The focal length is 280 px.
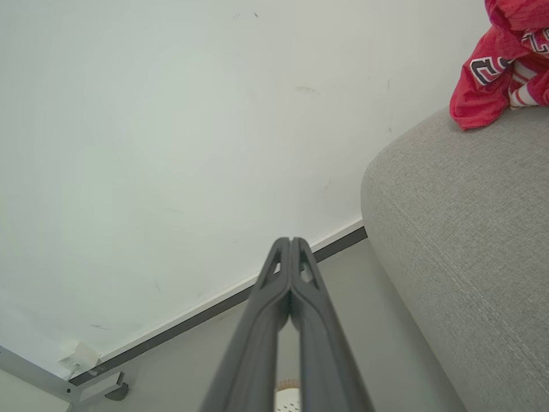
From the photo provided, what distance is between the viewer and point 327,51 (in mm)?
577

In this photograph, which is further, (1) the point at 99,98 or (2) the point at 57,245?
(2) the point at 57,245

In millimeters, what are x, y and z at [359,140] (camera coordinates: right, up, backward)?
(202, 155, -661)

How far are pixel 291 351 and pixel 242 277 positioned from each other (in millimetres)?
292

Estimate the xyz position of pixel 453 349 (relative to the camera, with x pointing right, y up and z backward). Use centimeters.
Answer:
(15.7, -12.5, -22.2)

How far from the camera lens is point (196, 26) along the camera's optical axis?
0.55 metres

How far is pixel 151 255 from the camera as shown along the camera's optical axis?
77.6 centimetres

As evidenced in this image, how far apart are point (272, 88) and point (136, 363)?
3.136 feet

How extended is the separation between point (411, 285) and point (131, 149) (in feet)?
2.05

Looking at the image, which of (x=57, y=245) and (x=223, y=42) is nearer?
(x=223, y=42)

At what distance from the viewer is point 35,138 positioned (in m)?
0.63

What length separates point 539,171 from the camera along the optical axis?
0.21 metres

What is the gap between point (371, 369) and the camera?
50.4cm

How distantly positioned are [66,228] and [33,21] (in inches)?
17.51

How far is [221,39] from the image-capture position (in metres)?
0.56

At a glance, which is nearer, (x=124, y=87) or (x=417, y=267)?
(x=417, y=267)

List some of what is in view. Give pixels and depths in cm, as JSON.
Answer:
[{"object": "seat", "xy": [512, 241], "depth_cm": 19.8}]

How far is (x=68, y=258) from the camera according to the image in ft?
2.52
